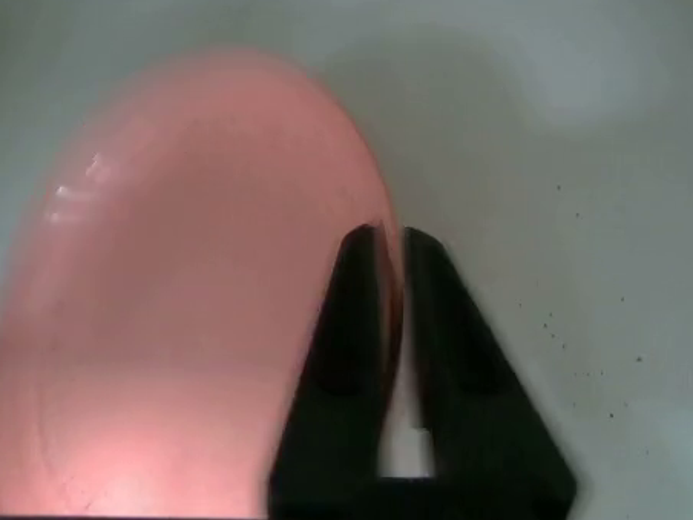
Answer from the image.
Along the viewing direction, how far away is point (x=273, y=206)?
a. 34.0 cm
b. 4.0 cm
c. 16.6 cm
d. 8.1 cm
c
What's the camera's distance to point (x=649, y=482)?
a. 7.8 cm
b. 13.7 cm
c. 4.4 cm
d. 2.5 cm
b
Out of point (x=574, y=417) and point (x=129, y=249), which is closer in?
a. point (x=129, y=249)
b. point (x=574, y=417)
b
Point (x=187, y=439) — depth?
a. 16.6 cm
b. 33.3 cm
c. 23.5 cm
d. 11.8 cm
a
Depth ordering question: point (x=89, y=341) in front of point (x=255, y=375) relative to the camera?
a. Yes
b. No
b
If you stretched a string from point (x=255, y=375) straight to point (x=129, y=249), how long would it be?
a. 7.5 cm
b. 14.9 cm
a
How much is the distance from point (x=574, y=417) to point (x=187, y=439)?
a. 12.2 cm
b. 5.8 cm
a
